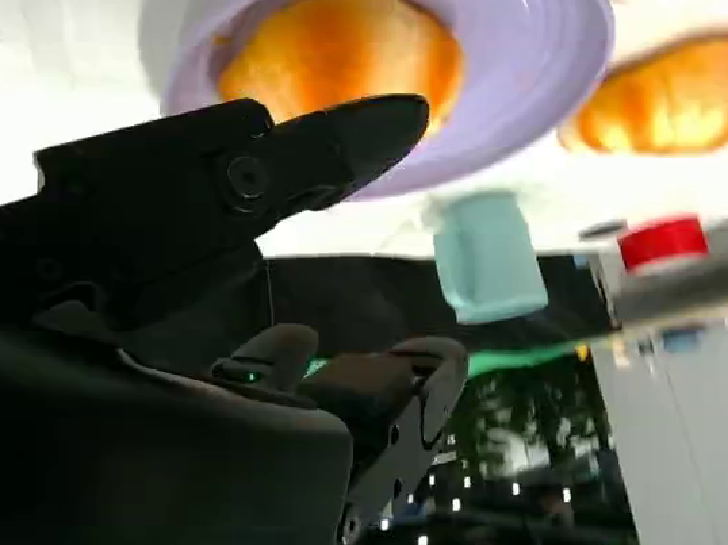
Input: Compute the depth of the spot at pixel <600, 30> in camera coordinates. Report lengths in cm. Tell me briefly.
Output: 21 cm.
Input: Where in the image do you see any bread, and how far from the camera (in cm)? If something is missing from the image, reply "none".
Output: <341, 45>, 19 cm
